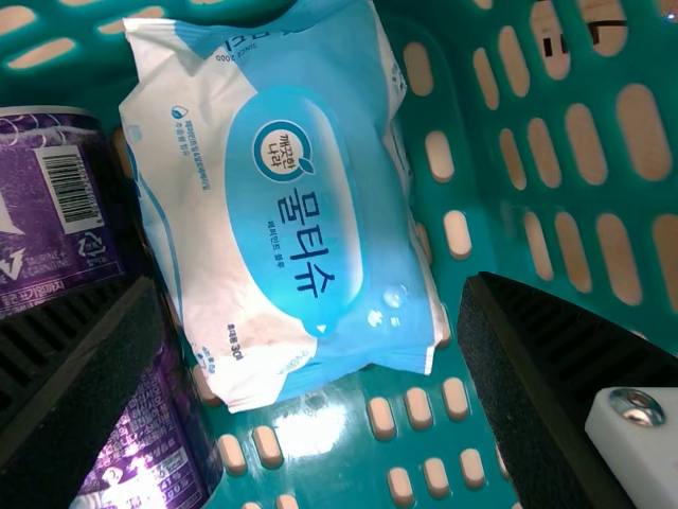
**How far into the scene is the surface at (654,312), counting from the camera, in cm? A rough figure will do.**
Close to 11 centimetres.

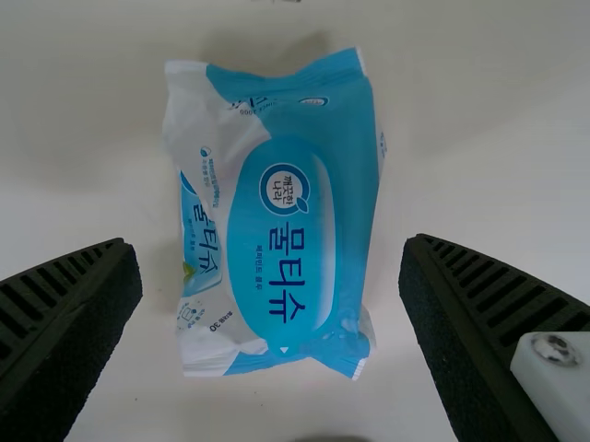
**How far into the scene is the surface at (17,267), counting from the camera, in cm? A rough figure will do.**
Close to 18 centimetres.

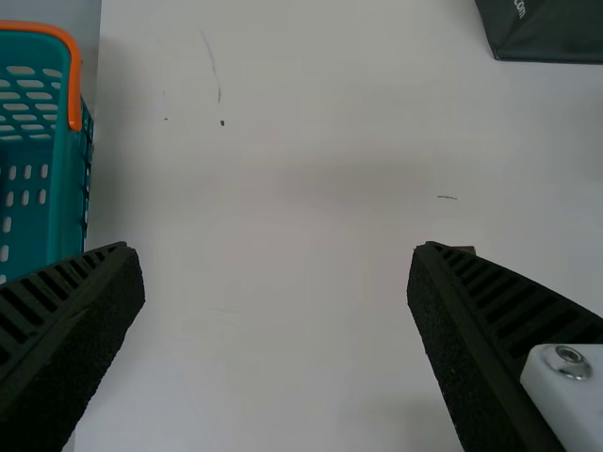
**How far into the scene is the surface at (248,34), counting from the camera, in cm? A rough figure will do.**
Close to 43 centimetres.

